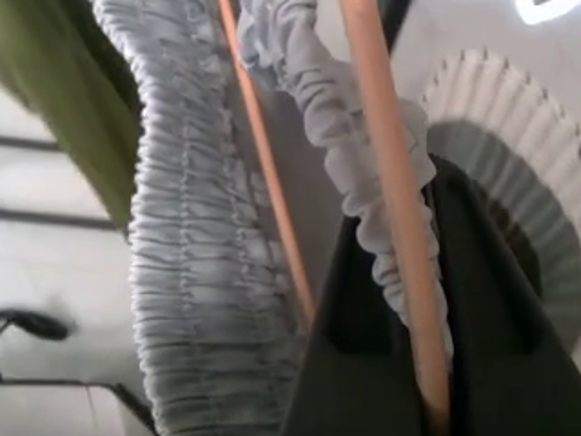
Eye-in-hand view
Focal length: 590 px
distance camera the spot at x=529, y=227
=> The camera is 98.1cm from the spot at x=529, y=227.
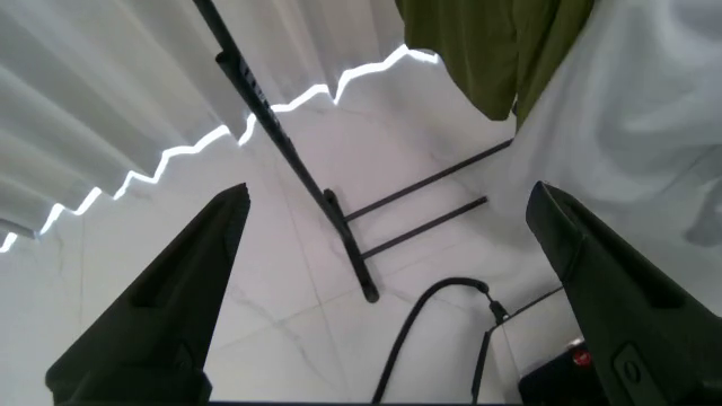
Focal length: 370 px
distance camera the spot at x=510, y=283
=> The camera is 100.1cm from the spot at x=510, y=283.
